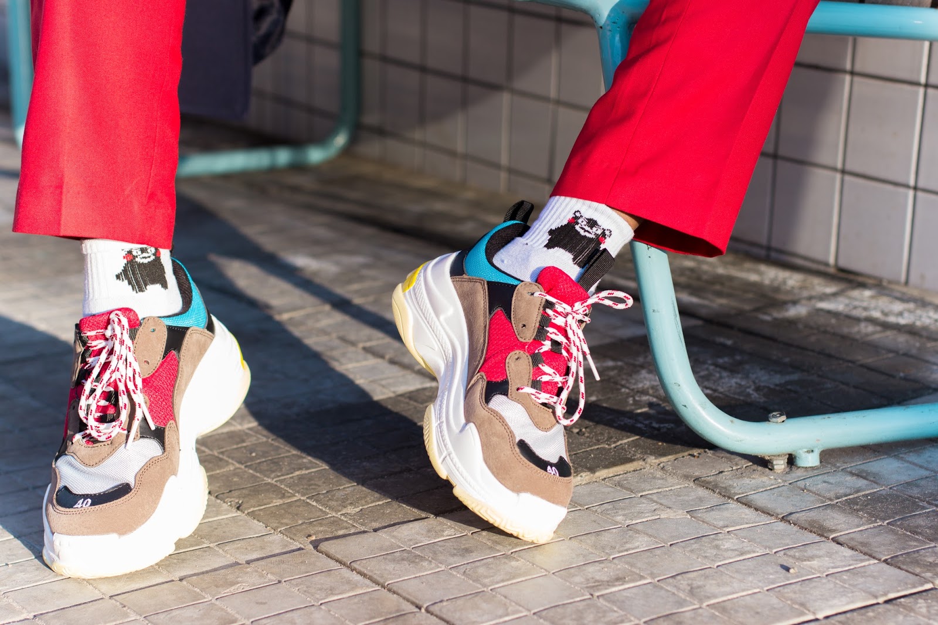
- In the real world, how wide is the chunky sneaker at pixel (x=502, y=374)?
A) 13 cm B) 24 cm
- A)
- how far away is the paving stone at pixel (x=822, y=596) from the camera in this shot
A) 139 cm B) 24 cm C) 77 cm D) 43 cm
- A)
- Along whichever side is longest, how long is the paving stone at pixel (x=822, y=596)?
A) 5 cm B) 3 cm C) 8 cm D) 14 cm
- C)
